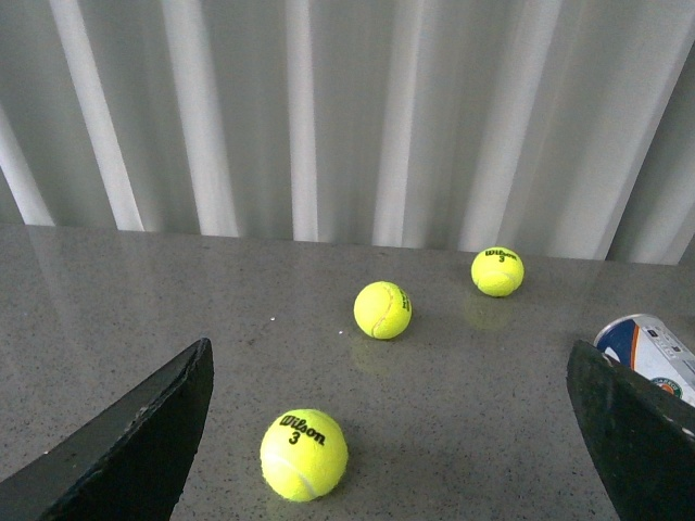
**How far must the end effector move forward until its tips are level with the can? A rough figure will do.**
236 mm more.

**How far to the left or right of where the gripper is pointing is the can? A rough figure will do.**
Around 264 mm right.

